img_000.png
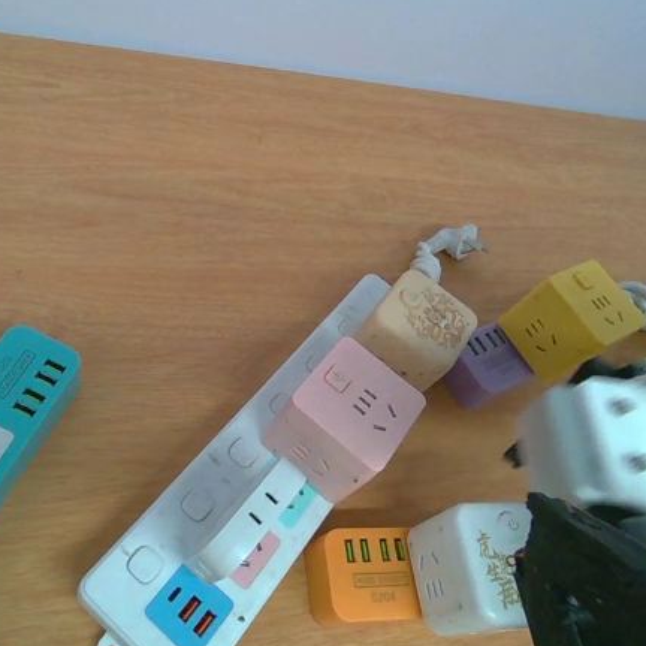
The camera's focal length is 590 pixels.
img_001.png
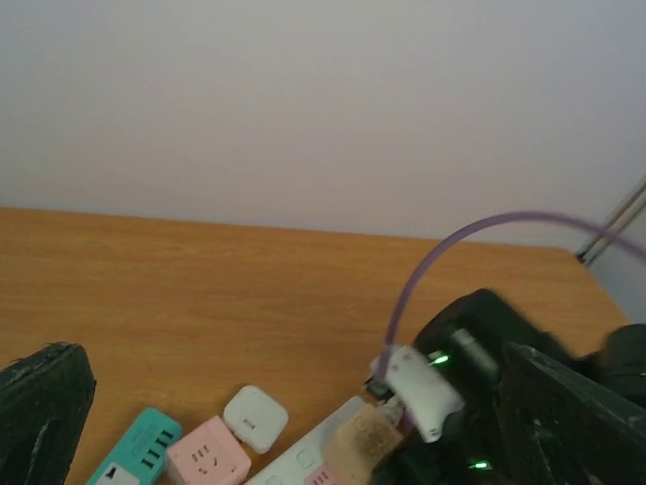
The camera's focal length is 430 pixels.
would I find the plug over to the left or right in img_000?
right
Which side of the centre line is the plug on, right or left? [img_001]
left
